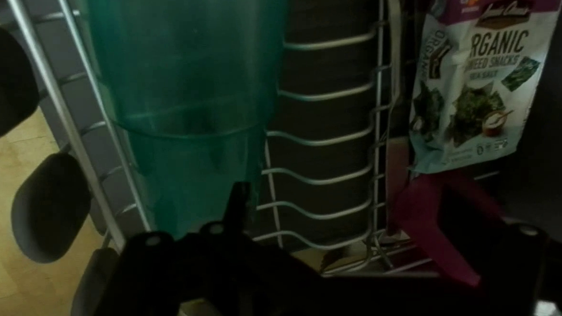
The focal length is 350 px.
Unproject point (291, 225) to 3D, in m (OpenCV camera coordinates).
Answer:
(0.010, 0.061, 0.318)

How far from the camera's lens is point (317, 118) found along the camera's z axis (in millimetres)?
278

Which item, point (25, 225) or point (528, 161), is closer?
point (25, 225)

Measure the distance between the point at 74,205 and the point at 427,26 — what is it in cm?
21.9

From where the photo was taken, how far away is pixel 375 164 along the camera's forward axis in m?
0.310

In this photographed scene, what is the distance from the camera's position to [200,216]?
0.623 ft

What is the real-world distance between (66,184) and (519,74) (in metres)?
0.261

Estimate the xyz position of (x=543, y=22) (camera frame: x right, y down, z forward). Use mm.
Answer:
(153, -79, 207)

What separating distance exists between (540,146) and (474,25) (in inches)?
5.06

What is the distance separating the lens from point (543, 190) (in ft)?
0.910

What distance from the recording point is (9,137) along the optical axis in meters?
0.243

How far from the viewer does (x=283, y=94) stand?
0.250m

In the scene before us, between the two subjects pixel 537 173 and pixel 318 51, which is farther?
pixel 537 173

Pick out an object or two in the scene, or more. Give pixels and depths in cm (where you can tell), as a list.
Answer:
- green cup [183, 79]
- purple cup [424, 217]: 29.5 cm

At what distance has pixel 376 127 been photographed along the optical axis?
0.290 m

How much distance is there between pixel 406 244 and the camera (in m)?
0.333

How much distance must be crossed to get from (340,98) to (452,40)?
90mm

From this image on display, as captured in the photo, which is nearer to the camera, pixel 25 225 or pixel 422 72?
pixel 25 225
